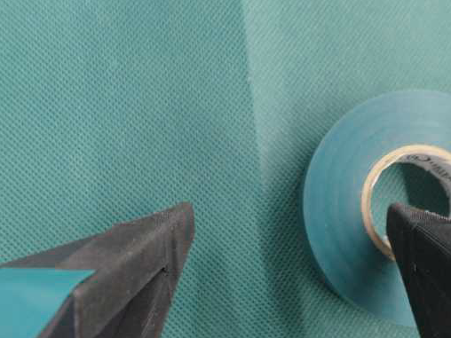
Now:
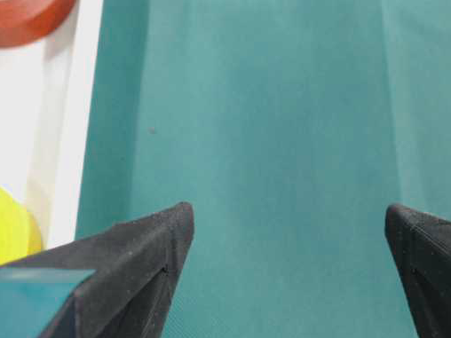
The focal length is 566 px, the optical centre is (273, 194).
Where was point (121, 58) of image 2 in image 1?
out of view
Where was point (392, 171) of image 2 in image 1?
[247, 128]
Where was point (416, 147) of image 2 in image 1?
[285, 83]
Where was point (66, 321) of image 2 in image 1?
on the gripper
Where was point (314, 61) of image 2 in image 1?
out of view
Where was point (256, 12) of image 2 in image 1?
out of view
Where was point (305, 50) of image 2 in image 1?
out of view
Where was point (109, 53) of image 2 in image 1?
out of view
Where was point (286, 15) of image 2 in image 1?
out of view
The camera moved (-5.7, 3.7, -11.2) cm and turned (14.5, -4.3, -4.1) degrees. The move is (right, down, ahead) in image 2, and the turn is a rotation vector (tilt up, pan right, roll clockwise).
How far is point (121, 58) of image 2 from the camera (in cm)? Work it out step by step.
Same point in image 1: out of view, so can't triangulate
Depth by eye ≈ 31.7 cm
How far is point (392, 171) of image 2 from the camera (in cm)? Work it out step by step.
Same point in image 1: (247, 128)
Lens distortion: small
Without the rotation = (247, 128) rotated by (-14.5, 4.3, 4.1) degrees = (289, 272)
Parallax in x = 289 − 392 = -103 px
Pixels from centre = 289 − 273 = 16 px
Depth = (focal length × move right − pixels from centre × move ahead) / parallax = (566 × (-5.7) − 16 × (-11.2)) / (-103) = (-3226.2 − (-179.2)) / (-103) = -3047 / (-103) = 29.6 cm
